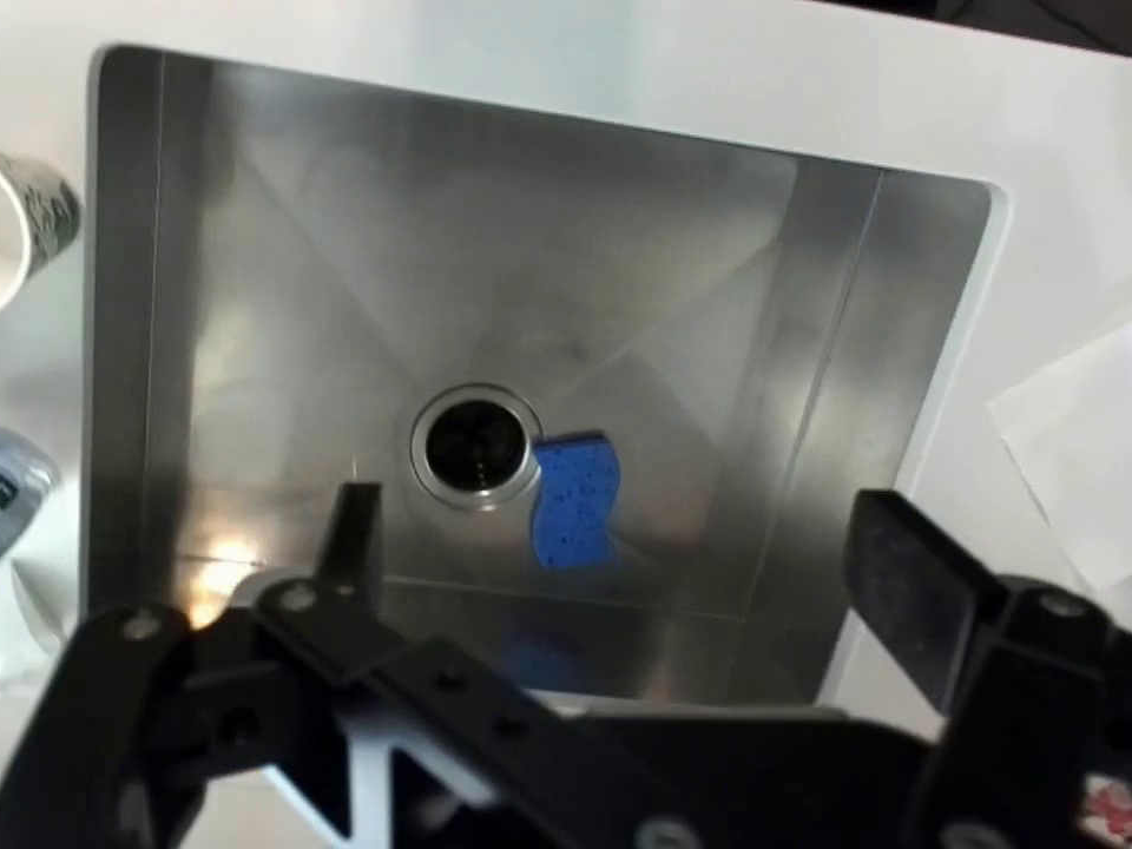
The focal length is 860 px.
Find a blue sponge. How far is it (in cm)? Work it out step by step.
Position in the image: (574, 501)
Edge pixels: (570, 566), (579, 435)
Apparent size = sqrt((579 - 570)^2 + (566 - 435)^2) = 131 px
Real size: about 12.2 cm
Depth = focal length * real size / apparent size = 860 * 12.2 / 131 = 80.1 cm
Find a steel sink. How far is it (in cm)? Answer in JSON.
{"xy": [634, 235], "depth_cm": 69.8}
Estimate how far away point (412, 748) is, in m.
0.087
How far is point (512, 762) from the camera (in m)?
0.079
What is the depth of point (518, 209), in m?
0.687
